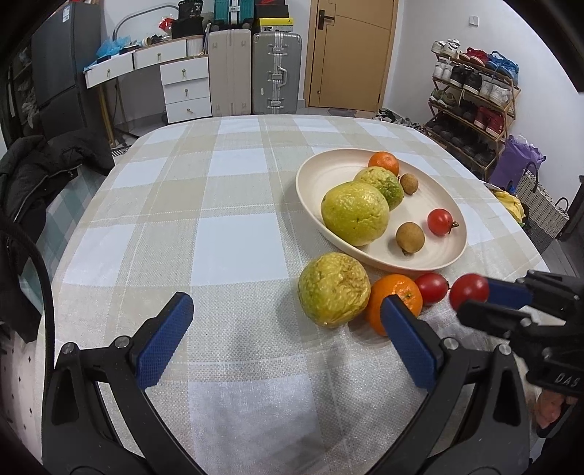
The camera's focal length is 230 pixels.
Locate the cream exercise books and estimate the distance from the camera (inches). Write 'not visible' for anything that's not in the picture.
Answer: not visible
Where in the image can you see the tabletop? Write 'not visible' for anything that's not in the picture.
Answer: (234,234)
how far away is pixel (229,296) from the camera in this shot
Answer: about 7 inches
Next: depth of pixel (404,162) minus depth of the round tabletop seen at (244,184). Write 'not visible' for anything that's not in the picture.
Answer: not visible
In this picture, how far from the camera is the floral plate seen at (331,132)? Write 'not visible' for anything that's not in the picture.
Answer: not visible
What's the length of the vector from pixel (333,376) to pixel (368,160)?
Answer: about 12 inches
